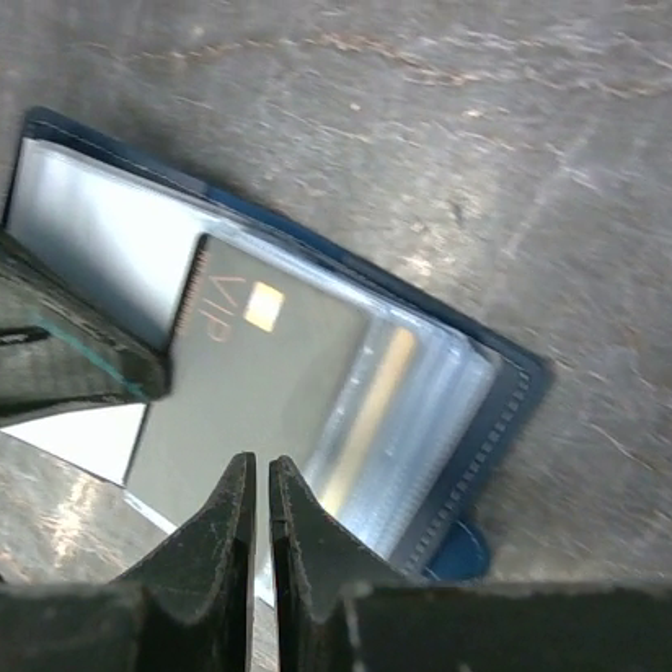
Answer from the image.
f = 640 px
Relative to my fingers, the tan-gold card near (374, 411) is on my right.
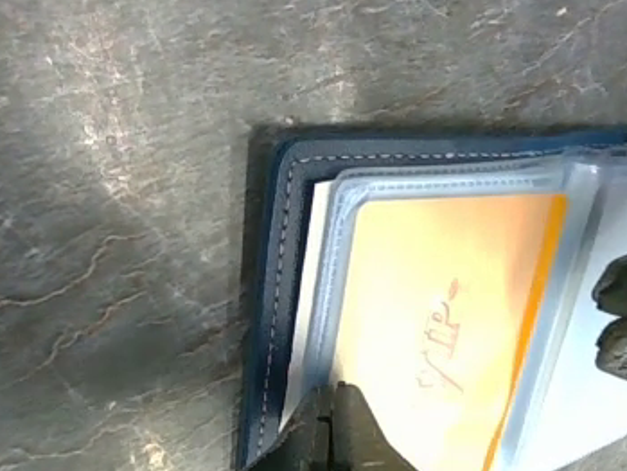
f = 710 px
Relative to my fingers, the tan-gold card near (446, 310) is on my right.
